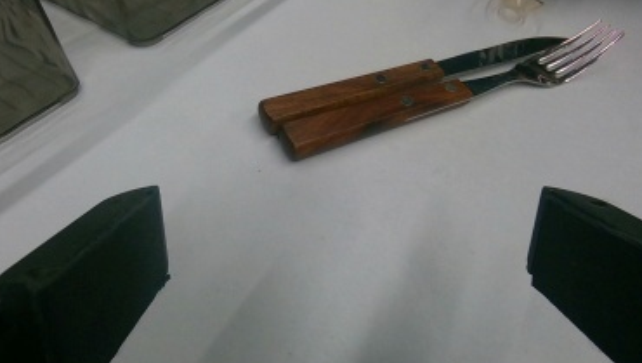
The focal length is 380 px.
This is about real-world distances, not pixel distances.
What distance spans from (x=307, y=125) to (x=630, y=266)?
120 mm

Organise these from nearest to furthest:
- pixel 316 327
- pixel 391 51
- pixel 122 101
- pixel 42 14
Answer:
pixel 316 327 → pixel 42 14 → pixel 122 101 → pixel 391 51

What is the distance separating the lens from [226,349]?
0.117 meters

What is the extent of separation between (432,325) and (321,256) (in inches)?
1.73

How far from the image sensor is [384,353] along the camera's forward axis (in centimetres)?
12.1

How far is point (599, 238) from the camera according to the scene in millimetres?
66

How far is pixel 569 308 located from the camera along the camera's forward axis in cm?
7.3

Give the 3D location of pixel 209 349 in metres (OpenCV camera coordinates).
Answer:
(-0.035, 0.052, 0.116)

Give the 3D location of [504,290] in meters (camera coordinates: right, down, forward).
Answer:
(0.066, 0.039, 0.137)

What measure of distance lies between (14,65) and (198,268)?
0.362 ft

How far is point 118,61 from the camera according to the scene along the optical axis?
0.625ft

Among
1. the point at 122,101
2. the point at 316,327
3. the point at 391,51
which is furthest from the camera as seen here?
the point at 391,51

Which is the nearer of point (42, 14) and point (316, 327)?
point (316, 327)

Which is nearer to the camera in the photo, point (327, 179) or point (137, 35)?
point (327, 179)

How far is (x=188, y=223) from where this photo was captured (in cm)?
14.1

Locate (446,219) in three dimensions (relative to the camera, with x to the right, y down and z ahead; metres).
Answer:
(0.050, 0.015, 0.153)

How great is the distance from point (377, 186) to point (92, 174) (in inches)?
4.58

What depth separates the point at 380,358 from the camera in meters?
0.120

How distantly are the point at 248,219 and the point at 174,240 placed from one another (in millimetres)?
28

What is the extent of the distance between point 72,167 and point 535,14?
0.292 m

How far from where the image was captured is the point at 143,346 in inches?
4.52

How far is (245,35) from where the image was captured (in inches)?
8.38

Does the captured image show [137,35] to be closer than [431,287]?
No
